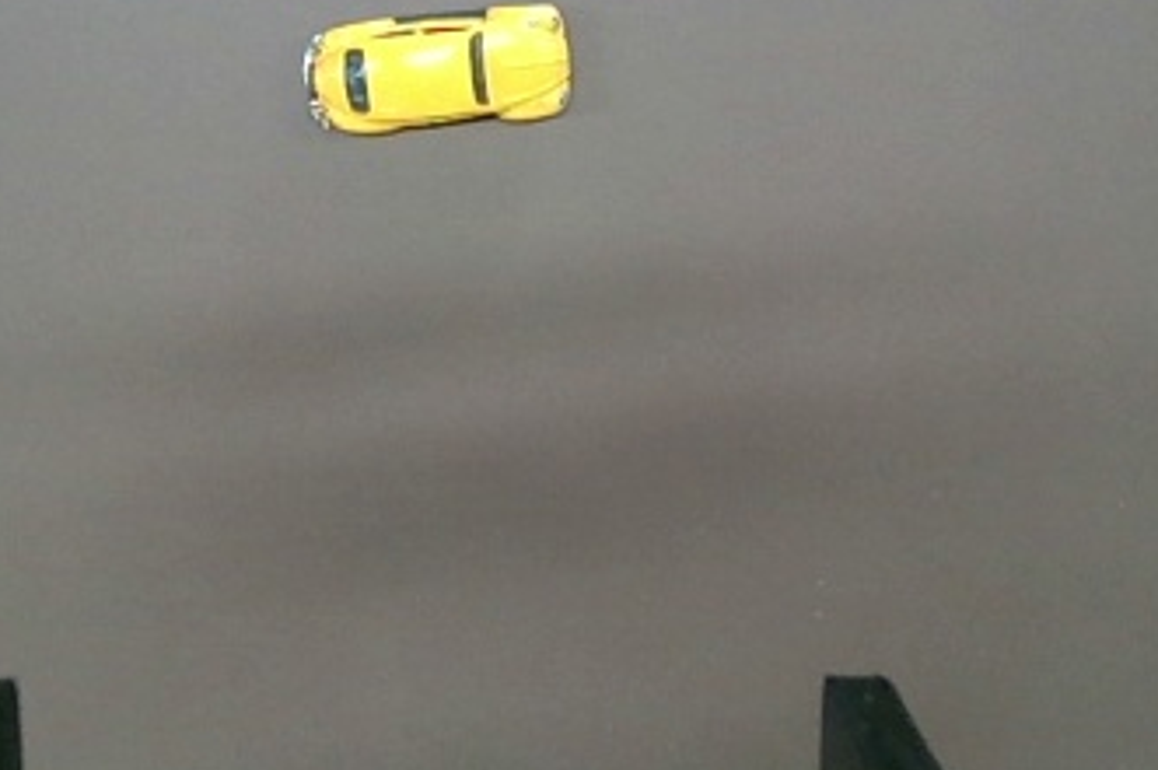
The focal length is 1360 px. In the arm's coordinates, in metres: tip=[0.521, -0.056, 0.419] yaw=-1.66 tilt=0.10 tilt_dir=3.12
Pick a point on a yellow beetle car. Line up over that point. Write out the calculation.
Yellow beetle car: at (481, 64)
Where the gripper would land: (480, 148)
Gap right in the image ≈ 0.002 m
Gap up in the image ≈ 0.038 m
Image right, in the arm's axes = (cos(yaw), sin(yaw)) = (cos(-1.66), sin(-1.66)) = (-0.089, -0.996)
Image up, in the arm's axes = (-sin(yaw), cos(yaw)) = (0.996, -0.089)
Move = gap right * image right + gap up * image up = 0.002 * (-0.089, -0.996) + 0.038 * (0.996, -0.089) = (0.038, -0.005) m
Target = tip + move = (0.521, -0.056) + (0.038, -0.005) = (0.559, -0.061) m
Length of the move = sqrt(0.038^2 + (-0.005)^2) = 0.038 m
Lined up before the move (within 0.02 m)? 0.038 >= 0.02, so no
